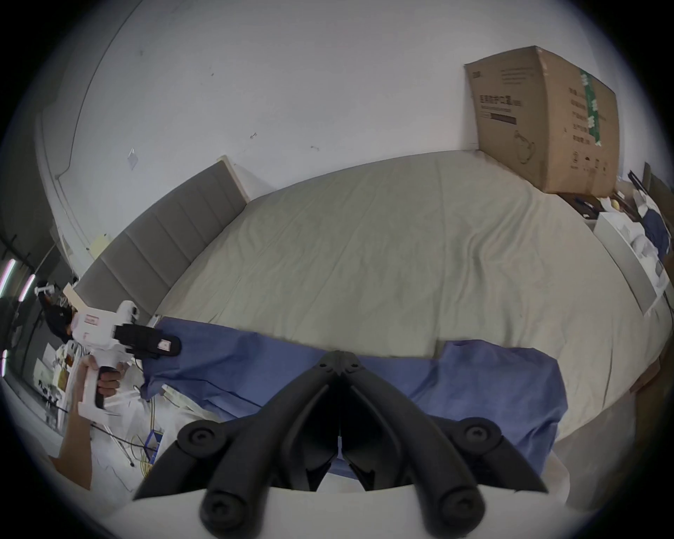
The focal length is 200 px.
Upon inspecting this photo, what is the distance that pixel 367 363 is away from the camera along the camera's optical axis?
9.62 inches

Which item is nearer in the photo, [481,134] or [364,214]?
[364,214]

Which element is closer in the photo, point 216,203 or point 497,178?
point 497,178

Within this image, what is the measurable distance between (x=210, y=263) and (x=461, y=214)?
870mm

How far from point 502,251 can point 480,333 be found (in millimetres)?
189

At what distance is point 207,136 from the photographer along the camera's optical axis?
0.966m

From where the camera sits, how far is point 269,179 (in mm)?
1171

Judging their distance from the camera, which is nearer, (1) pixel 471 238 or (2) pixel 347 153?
(1) pixel 471 238

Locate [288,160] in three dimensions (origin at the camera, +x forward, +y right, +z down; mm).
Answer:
(1071, -295, -659)

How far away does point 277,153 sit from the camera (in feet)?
3.423

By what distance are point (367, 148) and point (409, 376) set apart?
1.092 m

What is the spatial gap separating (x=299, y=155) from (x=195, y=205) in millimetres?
654

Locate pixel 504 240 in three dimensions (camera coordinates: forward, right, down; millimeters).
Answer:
(315, 346, -62)

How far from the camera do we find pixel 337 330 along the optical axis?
31.0cm

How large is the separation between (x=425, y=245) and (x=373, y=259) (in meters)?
0.114

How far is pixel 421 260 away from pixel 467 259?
3.56 inches

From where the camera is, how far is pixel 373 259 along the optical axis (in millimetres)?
404

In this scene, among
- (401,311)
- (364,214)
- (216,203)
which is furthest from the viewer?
(216,203)

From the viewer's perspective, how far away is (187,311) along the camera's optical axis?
0.507m

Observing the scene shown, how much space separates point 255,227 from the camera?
78.0 cm

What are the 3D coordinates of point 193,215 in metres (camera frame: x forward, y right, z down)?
(0.846, -0.744, -0.281)

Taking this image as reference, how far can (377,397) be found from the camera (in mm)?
63

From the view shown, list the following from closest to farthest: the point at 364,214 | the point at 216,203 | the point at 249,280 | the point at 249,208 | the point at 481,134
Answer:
the point at 249,280 < the point at 364,214 < the point at 481,134 < the point at 216,203 < the point at 249,208
